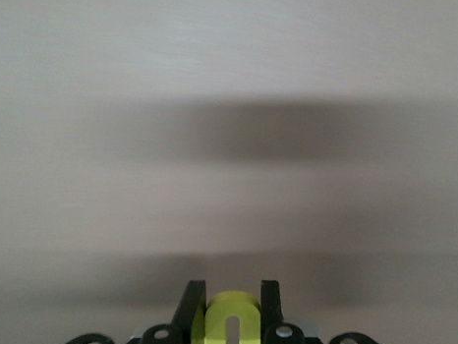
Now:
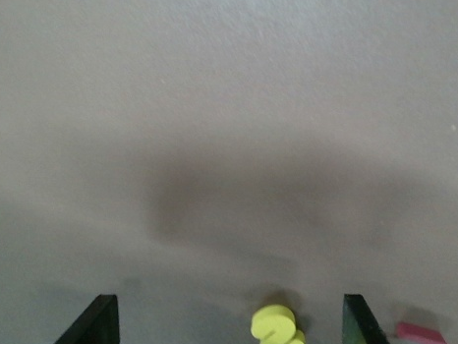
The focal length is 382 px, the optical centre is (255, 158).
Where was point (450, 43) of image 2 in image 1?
out of view
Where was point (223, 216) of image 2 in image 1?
out of view
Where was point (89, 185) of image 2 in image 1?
out of view
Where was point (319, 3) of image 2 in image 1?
out of view
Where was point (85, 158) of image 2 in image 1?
out of view
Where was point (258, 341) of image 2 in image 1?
out of view
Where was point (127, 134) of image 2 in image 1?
out of view
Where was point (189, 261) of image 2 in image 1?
out of view
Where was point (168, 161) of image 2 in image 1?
out of view
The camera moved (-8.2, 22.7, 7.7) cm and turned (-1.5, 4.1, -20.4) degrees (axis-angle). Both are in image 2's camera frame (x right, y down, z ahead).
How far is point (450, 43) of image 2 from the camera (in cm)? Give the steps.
In image 1: out of view, so can't triangulate
Estimated depth ≈ 14.6 cm
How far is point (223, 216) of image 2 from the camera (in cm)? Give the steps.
In image 1: out of view, so can't triangulate
Estimated depth ≈ 16.3 cm
